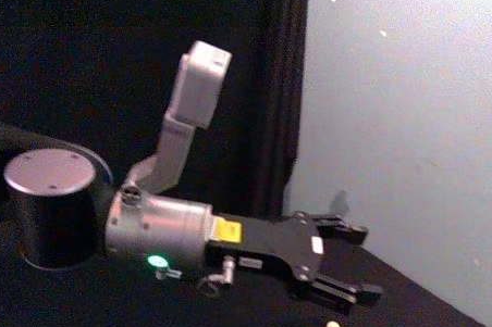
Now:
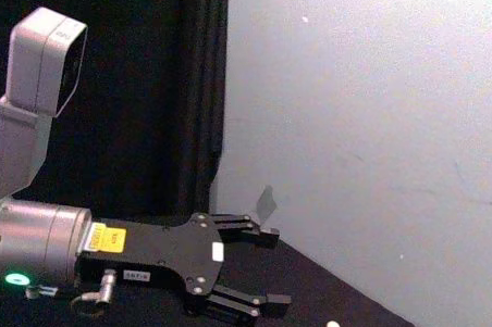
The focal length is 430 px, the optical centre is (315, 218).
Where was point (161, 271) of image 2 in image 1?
[272, 259]
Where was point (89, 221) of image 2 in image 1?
[211, 214]
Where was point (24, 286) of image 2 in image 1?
[159, 268]
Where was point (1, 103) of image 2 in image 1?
[167, 118]
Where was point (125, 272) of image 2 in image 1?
[241, 259]
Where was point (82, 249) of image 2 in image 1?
[208, 238]
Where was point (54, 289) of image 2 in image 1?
[179, 272]
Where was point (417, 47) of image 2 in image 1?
out of view
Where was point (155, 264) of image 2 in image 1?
[266, 253]
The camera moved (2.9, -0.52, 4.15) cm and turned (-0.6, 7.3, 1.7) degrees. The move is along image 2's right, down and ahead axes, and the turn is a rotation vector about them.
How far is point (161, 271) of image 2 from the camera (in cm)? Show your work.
Same point in image 1: (272, 259)
Lens distortion: small
Without the rotation = (272, 259) rotated by (0.6, -7.3, -1.7) degrees = (217, 257)
Parallax in x = 217 − 161 = 56 px
Pixels from centre = 217 − 315 = -98 px
Depth = (focal length × move right − pixels from centre × move ahead) / parallax = (430 × 2.9 − (-98) × 4.15) / 56 = (1247 − (-406.7)) / 56 = 1653.7 / 56 = 29.5 cm
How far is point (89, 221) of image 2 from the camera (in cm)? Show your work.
Same point in image 1: (211, 214)
Lens distortion: small
Without the rotation = (211, 214) rotated by (0.6, -7.3, -1.7) degrees = (151, 213)
Parallax in x = 151 − 89 = 62 px
Pixels from centre = 151 − 315 = -164 px
Depth = (focal length × move right − pixels from centre × move ahead) / parallax = (430 × 2.9 − (-164) × 4.15) / 62 = (1247 − (-680.6)) / 62 = 1927.6 / 62 = 31.1 cm
